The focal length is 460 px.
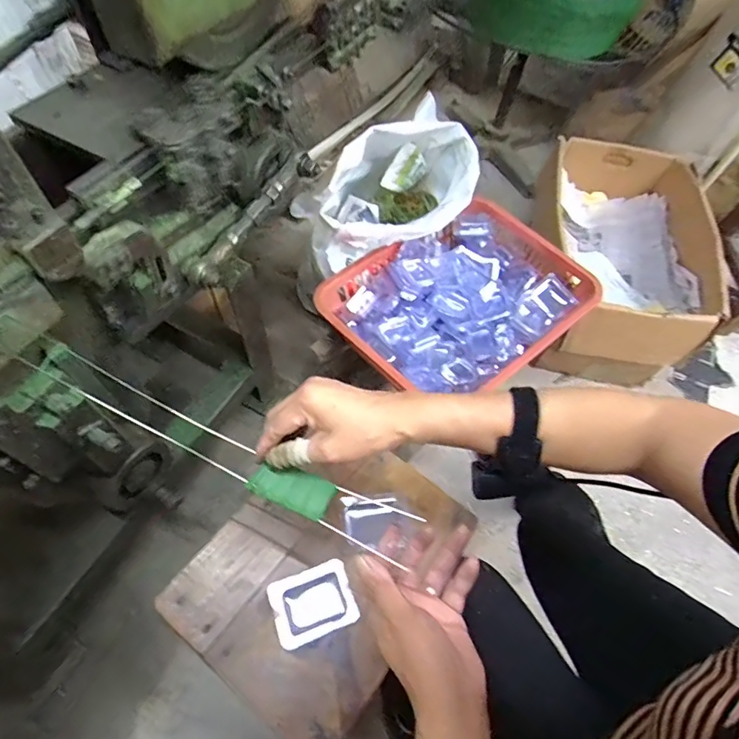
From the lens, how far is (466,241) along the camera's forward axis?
1.064 metres

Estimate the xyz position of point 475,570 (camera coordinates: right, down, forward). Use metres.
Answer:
(0.083, 0.159, 0.364)

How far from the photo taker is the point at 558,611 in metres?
0.650

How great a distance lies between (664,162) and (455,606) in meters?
1.563

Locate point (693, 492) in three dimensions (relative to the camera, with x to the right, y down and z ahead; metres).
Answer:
(0.238, 0.090, 0.339)

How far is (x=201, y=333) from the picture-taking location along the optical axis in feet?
3.535

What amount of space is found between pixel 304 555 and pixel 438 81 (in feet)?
7.042

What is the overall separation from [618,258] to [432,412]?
4.448 feet

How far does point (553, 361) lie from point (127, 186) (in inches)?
42.35

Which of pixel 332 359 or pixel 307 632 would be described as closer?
pixel 307 632

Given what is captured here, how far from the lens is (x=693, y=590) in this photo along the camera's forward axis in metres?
1.045

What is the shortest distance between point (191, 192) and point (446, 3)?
2078mm

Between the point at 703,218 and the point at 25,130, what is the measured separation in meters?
1.882

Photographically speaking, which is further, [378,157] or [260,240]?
[260,240]

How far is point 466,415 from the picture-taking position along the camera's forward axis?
364 millimetres

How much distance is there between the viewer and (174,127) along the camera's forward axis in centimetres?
54.6

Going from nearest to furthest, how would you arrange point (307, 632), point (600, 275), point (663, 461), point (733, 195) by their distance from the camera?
point (663, 461)
point (307, 632)
point (600, 275)
point (733, 195)

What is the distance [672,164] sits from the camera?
4.615 ft

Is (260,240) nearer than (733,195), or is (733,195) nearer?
(260,240)

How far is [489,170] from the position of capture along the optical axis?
6.240ft

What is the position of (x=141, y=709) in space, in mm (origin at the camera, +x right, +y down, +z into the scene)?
(-408, 609, 828)

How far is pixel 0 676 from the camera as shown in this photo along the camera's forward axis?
2.646 feet

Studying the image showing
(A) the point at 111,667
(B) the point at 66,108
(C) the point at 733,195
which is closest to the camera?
(B) the point at 66,108
